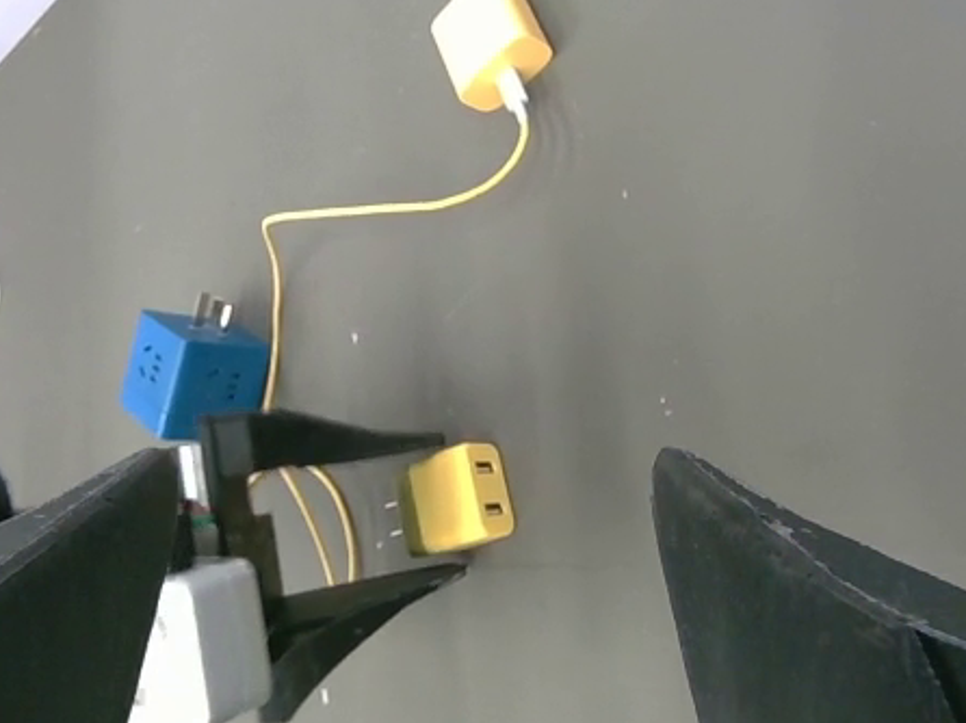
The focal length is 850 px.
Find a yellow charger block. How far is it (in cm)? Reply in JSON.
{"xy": [486, 29], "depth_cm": 36.2}
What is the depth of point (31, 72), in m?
0.809
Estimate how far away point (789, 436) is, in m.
0.285
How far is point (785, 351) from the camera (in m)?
0.288
